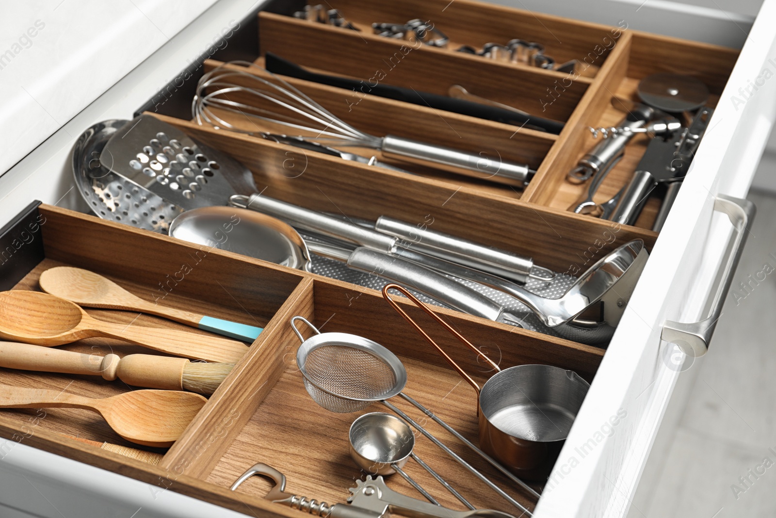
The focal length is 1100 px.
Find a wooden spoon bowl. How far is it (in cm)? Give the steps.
Pixel: (151, 415)
Edge pixels: (103, 416), (199, 411)
Size in the image = sqrt((199 - 103)^2 + (416 - 411)^2) = 96 px
True size ≈ 6.1 cm
Depth = focal length * true size / size in the image = 1100 * 6.1 / 96 = 69.9 cm
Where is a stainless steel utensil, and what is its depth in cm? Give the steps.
Pixel: (329, 122)
Edge pixels: (199, 85), (527, 182)
Size in the image = sqrt((527 - 199)^2 + (182 - 85)^2) = 342 px
True size ≈ 30.1 cm
Depth = focal length * true size / size in the image = 1100 * 30.1 / 342 = 96.8 cm
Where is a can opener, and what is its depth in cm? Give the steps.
Pixel: (663, 168)
Edge pixels: (619, 222), (709, 108)
Size in the image = sqrt((709 - 619)^2 + (222 - 108)^2) = 145 px
True size ≈ 12.0 cm
Depth = focal length * true size / size in the image = 1100 * 12.0 / 145 = 91.0 cm
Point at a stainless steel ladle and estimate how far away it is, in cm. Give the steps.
Pixel: (580, 300)
Edge pixels: (400, 256), (628, 295)
Size in the image = sqrt((628 - 400)^2 + (295 - 256)^2) = 231 px
True size ≈ 16.5 cm
Depth = focal length * true size / size in the image = 1100 * 16.5 / 231 = 78.6 cm
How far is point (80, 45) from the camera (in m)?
0.83
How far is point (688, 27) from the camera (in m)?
1.07
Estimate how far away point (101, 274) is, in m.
0.82
